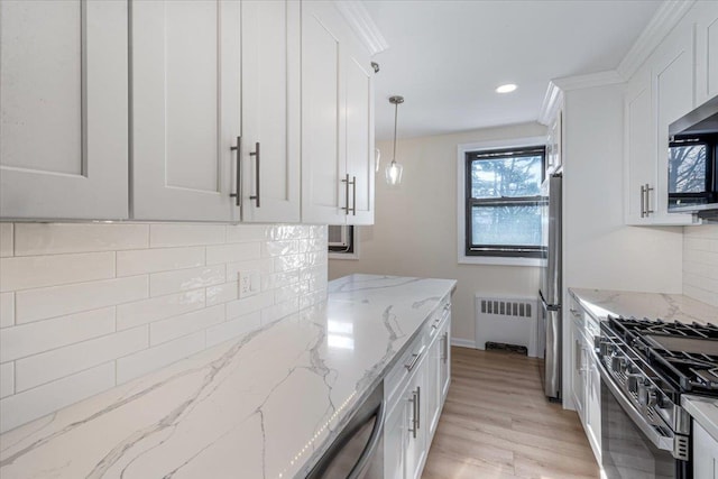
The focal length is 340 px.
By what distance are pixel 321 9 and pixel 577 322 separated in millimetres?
2476

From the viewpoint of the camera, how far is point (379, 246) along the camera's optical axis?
4.47 metres

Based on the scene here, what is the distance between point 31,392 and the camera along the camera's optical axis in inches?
30.6

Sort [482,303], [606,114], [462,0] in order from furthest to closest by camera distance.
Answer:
[482,303]
[606,114]
[462,0]

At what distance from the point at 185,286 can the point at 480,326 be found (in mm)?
3490

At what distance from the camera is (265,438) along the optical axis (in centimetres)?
74

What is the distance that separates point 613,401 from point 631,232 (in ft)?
4.91

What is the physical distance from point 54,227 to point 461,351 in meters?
3.82

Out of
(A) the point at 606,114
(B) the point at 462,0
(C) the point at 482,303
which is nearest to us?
(B) the point at 462,0

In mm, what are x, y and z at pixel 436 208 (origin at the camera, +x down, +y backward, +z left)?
(-382, -4191, -948)

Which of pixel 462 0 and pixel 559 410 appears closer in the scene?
pixel 462 0

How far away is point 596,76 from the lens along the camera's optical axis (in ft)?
8.26

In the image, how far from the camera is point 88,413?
32.2 inches

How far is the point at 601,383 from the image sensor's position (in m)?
1.74

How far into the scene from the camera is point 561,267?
105 inches

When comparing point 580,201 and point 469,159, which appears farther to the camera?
point 469,159

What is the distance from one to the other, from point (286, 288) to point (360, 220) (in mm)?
521

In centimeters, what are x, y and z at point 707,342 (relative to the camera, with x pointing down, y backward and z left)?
(41, -139, -140)

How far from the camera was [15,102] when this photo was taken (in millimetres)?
514

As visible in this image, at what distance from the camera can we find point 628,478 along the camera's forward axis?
4.57 ft

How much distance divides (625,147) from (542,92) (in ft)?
2.60

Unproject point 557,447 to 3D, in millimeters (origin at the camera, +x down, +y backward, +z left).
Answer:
(1331, -2211, -1270)

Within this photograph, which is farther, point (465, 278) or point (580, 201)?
point (465, 278)
